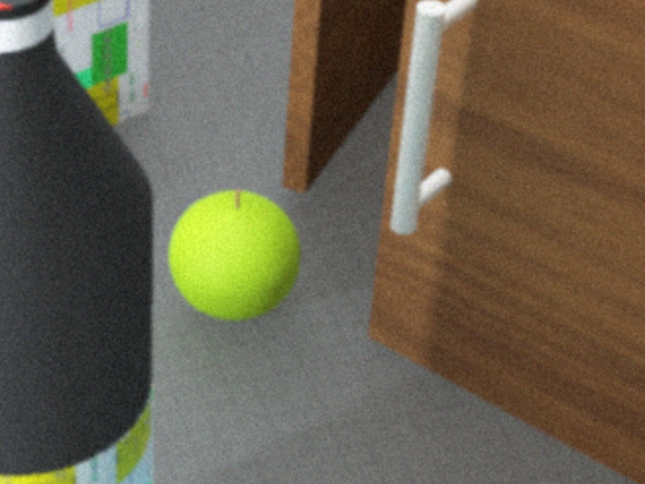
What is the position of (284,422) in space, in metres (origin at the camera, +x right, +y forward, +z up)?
(-0.018, 0.750, -0.084)

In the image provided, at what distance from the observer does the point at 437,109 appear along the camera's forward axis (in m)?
0.694

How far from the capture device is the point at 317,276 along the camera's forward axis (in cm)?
83.2

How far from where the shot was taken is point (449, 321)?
755 millimetres

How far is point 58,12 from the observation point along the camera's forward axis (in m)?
0.847

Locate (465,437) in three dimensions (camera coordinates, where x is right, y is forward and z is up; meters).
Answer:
(0.066, 0.751, -0.091)

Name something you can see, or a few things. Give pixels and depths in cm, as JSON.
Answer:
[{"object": "bottle", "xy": [20, 374], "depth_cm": 47.8}]

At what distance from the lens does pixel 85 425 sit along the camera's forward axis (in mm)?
503

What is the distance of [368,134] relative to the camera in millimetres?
935

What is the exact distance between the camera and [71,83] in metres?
0.462

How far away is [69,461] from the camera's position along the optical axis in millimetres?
509
